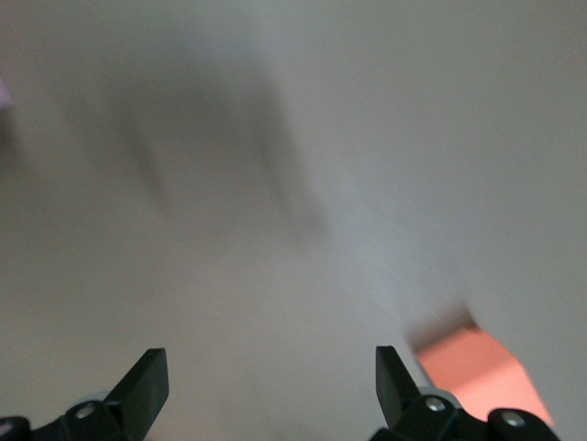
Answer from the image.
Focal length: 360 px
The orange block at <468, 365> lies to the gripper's right.
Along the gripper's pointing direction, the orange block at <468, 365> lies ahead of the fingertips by 11 centimeters.
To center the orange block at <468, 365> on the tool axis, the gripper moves 15 centimeters to the right and 7 centimeters down.
